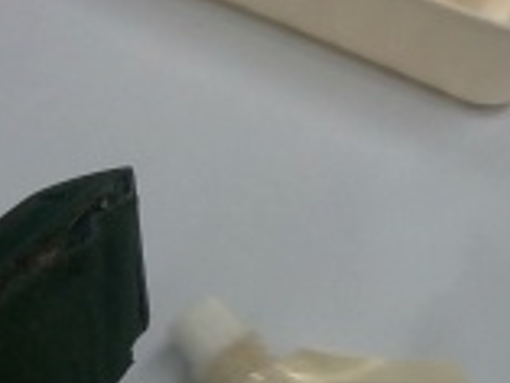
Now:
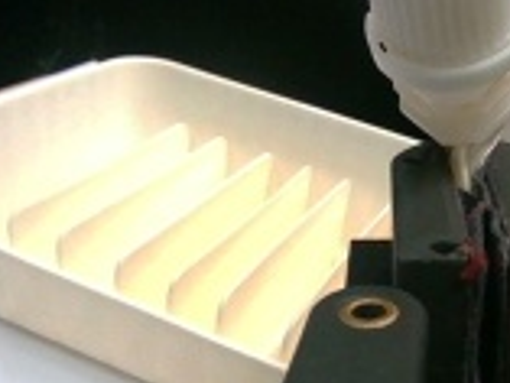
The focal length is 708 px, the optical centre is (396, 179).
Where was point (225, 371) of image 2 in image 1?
[356, 0]
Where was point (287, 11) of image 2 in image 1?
out of view
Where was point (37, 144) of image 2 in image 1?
out of view
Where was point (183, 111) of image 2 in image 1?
out of view
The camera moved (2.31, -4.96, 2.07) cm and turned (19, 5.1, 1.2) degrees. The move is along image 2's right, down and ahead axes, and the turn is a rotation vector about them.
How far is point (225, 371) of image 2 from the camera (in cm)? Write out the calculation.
In image 1: (356, 0)
Lens distortion: small
Corrected for the turn = (356, 0) rotated by (-19, -5.1, -1.2) degrees = (292, 240)
Parallax in y = 240 - 371 = -131 px
Pixels from centre = 240 - 179 = 61 px
Depth = (focal length · move down - pixels from centre · move ahead) / parallax = (708 · (-4.96) - 61 · 2.07) / (-131) = (-3511.68 - 126.27) / (-131) = -3637.95 / (-131) = 27.8 cm
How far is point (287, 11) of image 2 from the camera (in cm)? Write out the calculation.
In image 1: out of view, so can't triangulate
Depth ≈ 109.1 cm
